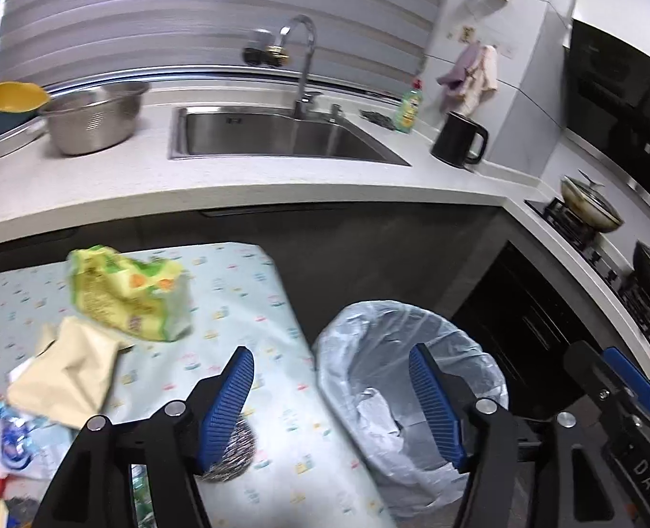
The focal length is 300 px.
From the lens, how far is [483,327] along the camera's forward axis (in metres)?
1.00

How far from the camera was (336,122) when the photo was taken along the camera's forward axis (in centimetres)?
90.4

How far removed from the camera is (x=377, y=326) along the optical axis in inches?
15.68

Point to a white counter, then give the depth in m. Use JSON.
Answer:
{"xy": [280, 185], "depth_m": 0.470}

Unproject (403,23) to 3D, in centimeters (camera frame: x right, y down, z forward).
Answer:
(30.8, -96.2, 85.5)

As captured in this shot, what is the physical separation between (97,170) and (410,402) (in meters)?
0.70

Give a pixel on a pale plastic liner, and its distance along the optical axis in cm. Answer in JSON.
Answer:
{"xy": [376, 312], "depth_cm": 37.4}

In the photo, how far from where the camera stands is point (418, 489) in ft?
0.73

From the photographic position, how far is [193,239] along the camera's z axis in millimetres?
469

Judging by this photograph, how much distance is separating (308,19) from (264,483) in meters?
0.91

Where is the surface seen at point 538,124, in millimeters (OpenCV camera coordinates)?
(855, -571, 857)

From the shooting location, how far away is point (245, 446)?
21.3 cm

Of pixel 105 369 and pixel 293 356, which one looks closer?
pixel 105 369

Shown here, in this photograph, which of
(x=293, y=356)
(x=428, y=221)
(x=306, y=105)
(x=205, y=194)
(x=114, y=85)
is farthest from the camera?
(x=306, y=105)

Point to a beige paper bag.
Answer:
(70,371)

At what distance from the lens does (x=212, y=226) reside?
46.9 centimetres

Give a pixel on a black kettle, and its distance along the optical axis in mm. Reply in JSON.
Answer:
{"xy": [457, 140], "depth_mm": 811}

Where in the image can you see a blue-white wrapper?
(12, 448)

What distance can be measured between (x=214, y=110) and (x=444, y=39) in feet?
3.10

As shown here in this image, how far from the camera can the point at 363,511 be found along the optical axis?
197 millimetres

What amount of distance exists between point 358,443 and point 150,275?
258 millimetres

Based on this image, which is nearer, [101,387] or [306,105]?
[101,387]

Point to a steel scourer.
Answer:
(232, 453)
